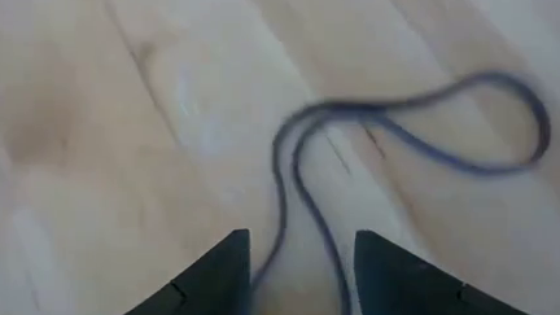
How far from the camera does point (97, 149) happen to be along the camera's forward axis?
121mm

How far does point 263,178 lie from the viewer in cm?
12.3

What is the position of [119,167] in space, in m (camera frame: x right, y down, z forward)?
(-0.046, 0.003, 0.120)

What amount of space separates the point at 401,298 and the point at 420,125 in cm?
7.1

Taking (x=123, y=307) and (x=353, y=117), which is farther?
(x=353, y=117)

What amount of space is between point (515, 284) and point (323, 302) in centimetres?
5.5

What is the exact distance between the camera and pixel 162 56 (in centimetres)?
13.5

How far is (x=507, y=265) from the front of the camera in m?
0.120

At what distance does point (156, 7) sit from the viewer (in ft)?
0.466

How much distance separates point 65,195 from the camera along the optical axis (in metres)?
0.115

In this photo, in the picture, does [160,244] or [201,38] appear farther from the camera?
[201,38]

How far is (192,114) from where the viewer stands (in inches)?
5.06

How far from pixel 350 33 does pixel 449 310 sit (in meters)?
0.104

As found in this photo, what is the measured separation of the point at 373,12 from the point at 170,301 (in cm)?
12.2

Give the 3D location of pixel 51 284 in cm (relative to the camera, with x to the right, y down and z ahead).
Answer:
(-6.0, 3.3, 10.6)

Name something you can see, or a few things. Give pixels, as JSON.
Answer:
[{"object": "dark rubber band", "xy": [353, 109]}]

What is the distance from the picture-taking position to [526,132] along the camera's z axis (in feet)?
0.450
